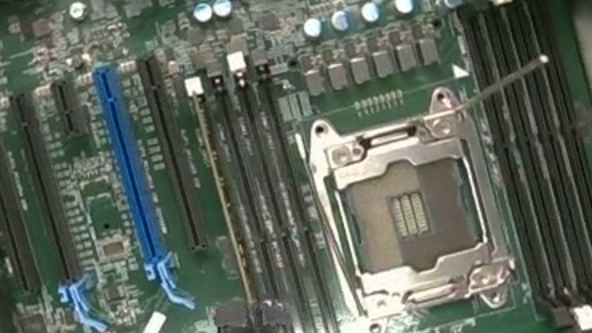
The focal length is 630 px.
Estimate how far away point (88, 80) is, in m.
0.291
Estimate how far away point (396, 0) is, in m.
0.276
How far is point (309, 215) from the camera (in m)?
0.286
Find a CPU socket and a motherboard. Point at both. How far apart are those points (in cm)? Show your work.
CPU socket: pixel (405, 186), depth: about 28.2 cm
Motherboard: pixel (330, 125), depth: about 28.5 cm
Offset in the image plane: about 4.3 cm
Depth offset = 28.5 - 28.2 = 0.3 cm
Total distance = sqrt(offset in the image plane^2 + depth offset^2) = sqrt(4.3^2 + 0.3^2) = 4.3 cm
